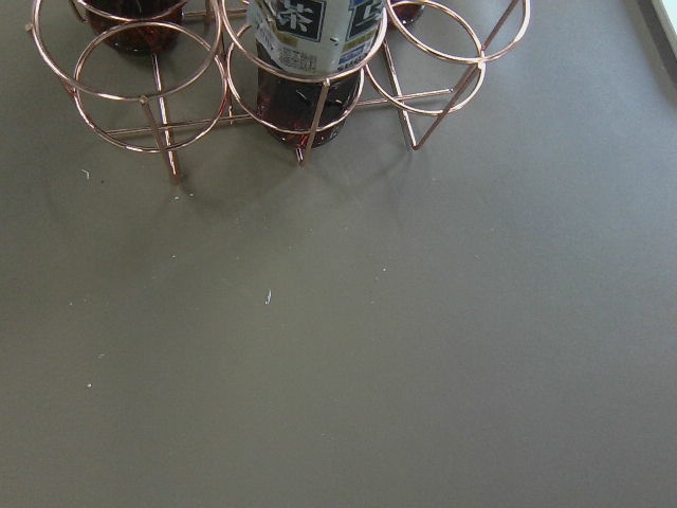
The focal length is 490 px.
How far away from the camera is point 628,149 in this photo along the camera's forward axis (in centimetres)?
41.6

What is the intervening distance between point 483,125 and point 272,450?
0.956 feet

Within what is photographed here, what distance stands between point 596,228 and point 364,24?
0.272 m

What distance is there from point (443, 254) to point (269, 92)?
169 millimetres

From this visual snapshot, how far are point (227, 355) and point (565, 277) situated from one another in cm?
25.8

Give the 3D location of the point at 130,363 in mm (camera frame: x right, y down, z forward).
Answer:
(-132, 68, 312)

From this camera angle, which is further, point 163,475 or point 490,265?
point 490,265

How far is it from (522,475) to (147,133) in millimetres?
353

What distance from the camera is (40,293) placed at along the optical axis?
312 millimetres

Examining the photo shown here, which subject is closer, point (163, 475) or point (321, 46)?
point (321, 46)

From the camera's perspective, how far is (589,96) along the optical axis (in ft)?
1.381

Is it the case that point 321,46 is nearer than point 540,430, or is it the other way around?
point 321,46

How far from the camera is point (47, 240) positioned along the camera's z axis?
319 mm

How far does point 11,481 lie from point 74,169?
0.196 meters

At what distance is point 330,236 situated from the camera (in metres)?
0.354

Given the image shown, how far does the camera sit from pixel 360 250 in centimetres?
35.5

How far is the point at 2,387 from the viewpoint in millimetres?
296

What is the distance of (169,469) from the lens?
11.92 inches

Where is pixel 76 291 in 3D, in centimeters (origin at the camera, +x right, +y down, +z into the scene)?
(-16.8, 2.2, 31.6)

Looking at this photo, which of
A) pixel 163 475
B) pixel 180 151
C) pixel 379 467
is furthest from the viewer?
pixel 180 151

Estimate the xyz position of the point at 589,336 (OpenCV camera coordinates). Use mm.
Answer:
(190, 60, 372)

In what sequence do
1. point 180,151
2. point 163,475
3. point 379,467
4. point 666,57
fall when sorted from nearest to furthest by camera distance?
point 163,475 < point 379,467 < point 180,151 < point 666,57

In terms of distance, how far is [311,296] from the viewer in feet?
1.121
